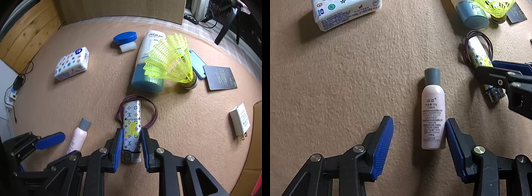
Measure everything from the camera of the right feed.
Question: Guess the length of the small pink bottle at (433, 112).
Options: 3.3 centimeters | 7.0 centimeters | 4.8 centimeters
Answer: 7.0 centimeters

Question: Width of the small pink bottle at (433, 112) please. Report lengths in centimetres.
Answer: 2.0 centimeters

